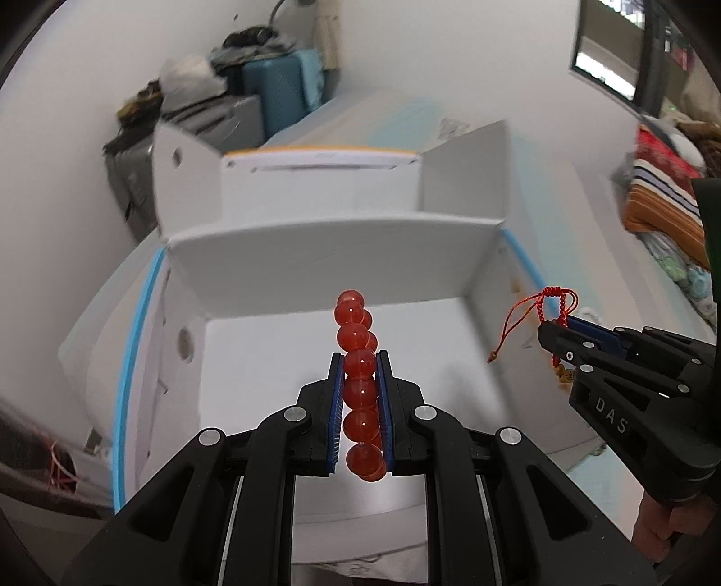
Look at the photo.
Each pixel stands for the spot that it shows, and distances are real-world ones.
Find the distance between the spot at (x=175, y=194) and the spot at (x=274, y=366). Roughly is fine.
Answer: about 20cm
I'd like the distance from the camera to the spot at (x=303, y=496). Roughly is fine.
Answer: about 19cm
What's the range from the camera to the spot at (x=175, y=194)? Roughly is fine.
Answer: about 22cm
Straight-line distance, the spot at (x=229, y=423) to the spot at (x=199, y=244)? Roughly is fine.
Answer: about 17cm
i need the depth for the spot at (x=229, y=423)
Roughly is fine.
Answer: about 22cm
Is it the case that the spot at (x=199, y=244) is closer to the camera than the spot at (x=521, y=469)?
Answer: no
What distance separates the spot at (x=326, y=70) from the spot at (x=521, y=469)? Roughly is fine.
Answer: about 131cm
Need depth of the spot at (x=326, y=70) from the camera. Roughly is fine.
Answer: about 88cm
